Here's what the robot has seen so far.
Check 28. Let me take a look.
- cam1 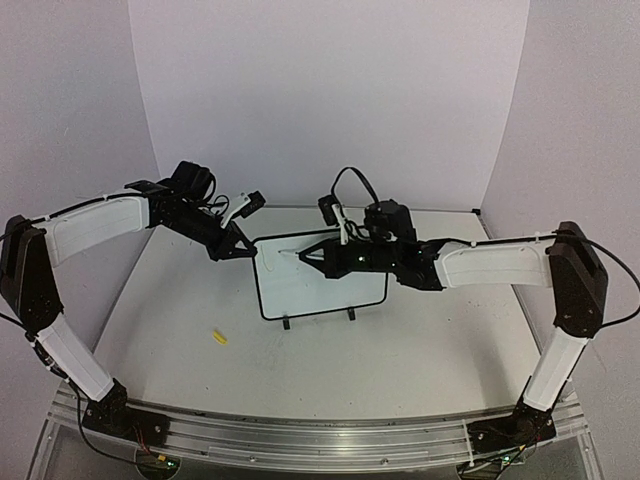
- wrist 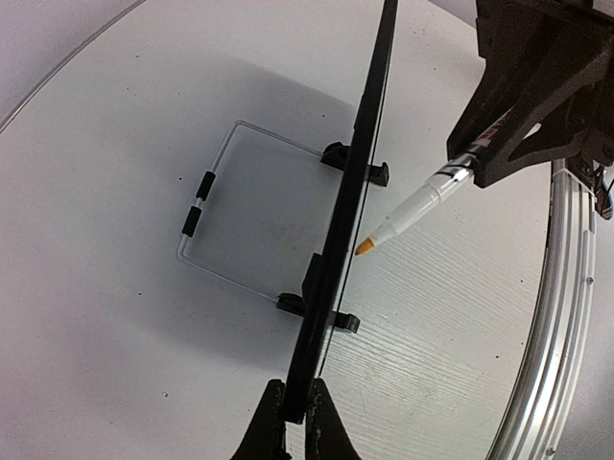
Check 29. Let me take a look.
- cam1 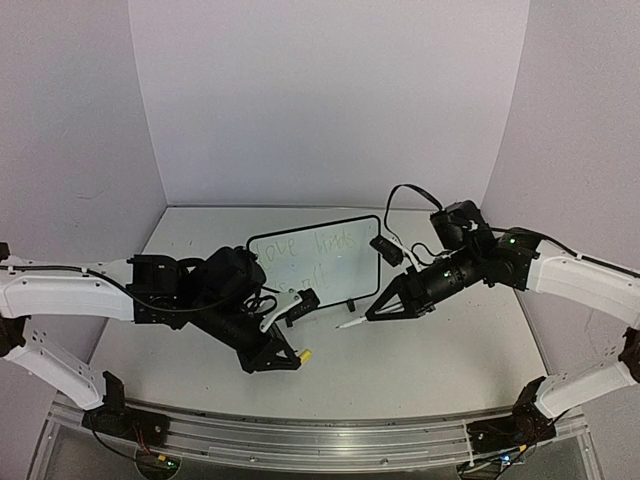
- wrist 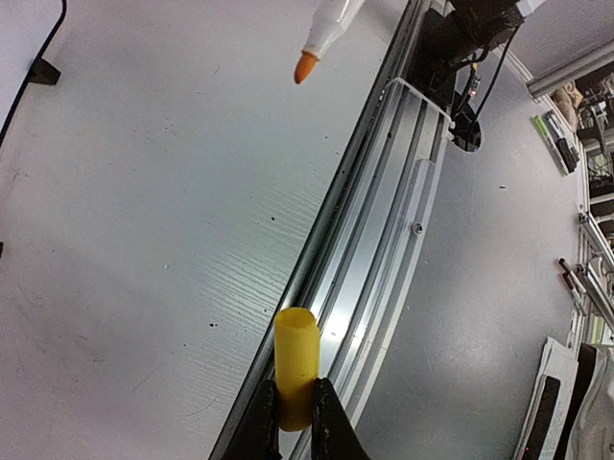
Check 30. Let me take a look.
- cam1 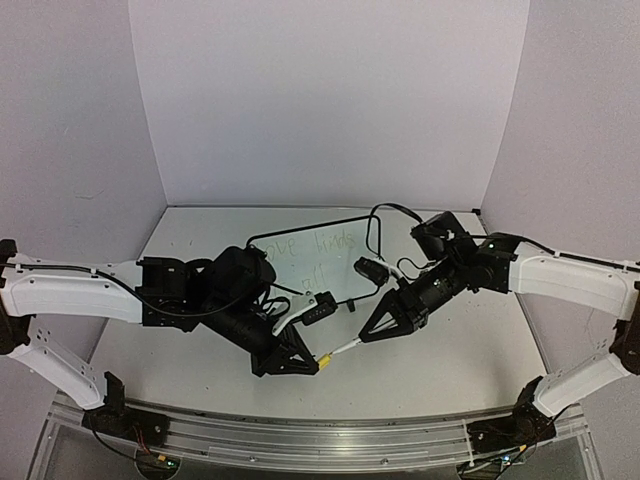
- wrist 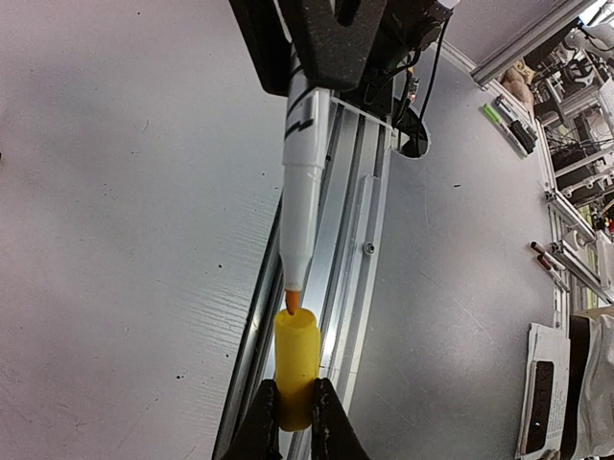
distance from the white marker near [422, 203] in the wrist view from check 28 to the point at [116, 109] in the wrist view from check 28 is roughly 361 mm
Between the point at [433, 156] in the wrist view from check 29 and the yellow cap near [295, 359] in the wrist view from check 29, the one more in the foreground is the yellow cap near [295, 359] in the wrist view from check 29.
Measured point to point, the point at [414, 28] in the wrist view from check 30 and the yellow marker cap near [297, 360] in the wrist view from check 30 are 388 mm apart.
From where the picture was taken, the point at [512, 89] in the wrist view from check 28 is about 103 mm away.
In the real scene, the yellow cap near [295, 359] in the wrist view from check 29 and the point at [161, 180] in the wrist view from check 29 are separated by 211 mm, point to point.
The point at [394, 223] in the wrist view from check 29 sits 310 mm from the camera.
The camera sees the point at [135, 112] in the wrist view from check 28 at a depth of 329 mm.
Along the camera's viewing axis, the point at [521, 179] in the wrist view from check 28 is 389 mm out.
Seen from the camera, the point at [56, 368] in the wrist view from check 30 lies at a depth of 192 mm.
